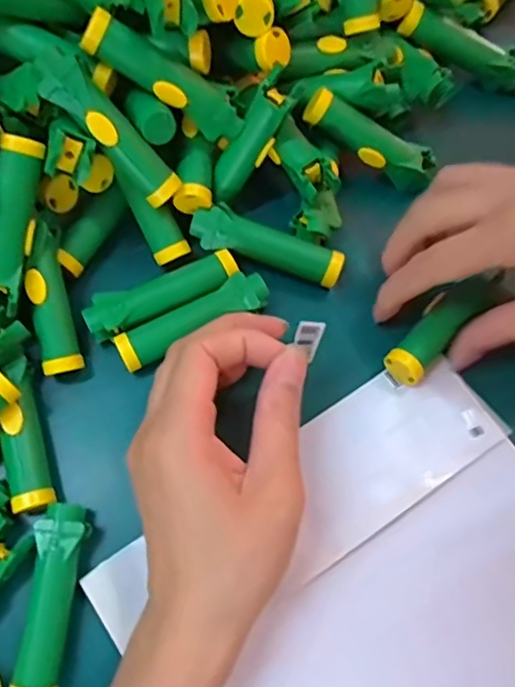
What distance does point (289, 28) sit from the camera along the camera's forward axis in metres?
0.317

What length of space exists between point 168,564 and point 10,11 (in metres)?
0.253

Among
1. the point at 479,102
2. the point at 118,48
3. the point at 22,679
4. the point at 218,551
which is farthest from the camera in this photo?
the point at 479,102

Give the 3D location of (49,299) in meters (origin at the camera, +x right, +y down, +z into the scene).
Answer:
(-0.102, -0.021, 0.283)

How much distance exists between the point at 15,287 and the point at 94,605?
0.150 m

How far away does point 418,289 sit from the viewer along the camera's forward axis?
27.9 centimetres

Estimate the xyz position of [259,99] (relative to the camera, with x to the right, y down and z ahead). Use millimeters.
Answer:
(1, -118, 284)

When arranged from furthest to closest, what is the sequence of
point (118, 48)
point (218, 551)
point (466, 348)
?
point (466, 348)
point (118, 48)
point (218, 551)

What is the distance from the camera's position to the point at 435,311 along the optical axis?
0.996 ft

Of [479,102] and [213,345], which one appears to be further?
[479,102]

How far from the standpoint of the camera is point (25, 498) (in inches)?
10.28

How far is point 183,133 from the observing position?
30.2cm

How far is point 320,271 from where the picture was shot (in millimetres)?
303

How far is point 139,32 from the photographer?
0.884ft

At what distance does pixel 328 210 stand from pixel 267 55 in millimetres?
81

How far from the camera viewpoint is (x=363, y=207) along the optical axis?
0.353 m

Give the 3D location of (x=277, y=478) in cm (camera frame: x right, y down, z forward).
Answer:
(0.8, 5.3, 22.6)

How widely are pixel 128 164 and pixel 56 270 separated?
0.207 ft

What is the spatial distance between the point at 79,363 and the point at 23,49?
14.7cm

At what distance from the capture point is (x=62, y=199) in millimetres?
294

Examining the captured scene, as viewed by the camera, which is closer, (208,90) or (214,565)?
(214,565)

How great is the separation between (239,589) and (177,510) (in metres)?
0.037

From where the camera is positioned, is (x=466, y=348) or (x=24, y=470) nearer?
(x=24, y=470)
